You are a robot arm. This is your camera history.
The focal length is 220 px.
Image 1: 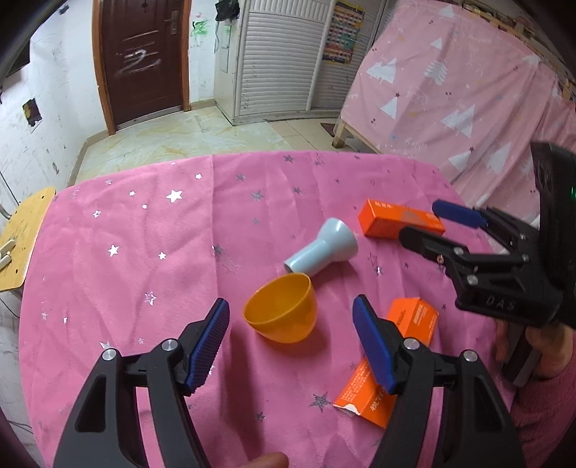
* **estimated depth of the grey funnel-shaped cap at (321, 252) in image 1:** 5.7 in
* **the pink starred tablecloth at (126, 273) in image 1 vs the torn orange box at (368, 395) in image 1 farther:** The pink starred tablecloth
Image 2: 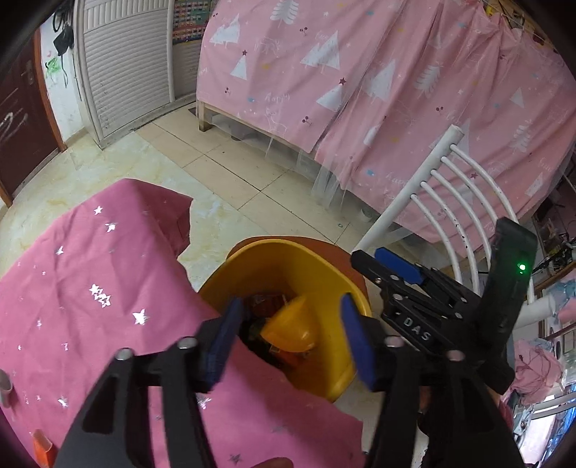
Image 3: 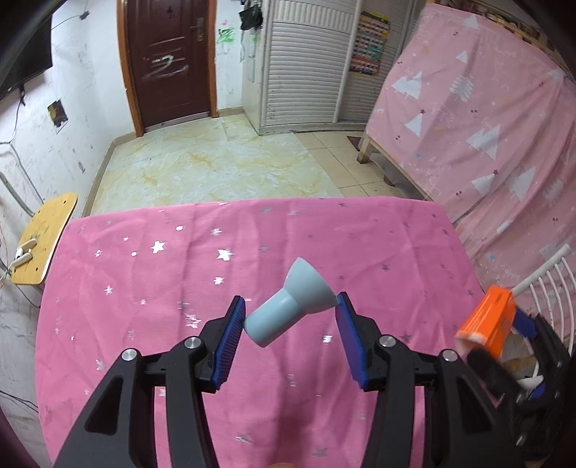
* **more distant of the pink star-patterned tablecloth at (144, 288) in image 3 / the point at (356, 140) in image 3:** The point at (356, 140) in image 3
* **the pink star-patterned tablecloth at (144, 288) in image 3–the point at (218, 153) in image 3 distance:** 64.1 in
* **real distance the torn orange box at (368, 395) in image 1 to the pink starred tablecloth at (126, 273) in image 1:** 7.0 in
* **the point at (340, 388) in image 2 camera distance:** 9.1 in
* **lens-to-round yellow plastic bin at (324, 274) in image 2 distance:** 12.9 in
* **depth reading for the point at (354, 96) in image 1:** 50.2 in
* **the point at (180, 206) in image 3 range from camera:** 9.2 in
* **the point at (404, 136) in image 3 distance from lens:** 45.7 in
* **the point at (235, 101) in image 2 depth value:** 41.8 in
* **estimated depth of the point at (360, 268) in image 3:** 8.5 in
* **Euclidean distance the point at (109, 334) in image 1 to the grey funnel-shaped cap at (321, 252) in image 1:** 6.2 in
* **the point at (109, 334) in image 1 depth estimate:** 4.0 in
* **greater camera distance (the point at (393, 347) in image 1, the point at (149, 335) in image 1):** The point at (149, 335) in image 1
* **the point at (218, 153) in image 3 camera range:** 61.3 in
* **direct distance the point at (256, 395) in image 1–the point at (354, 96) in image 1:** 67.6 in
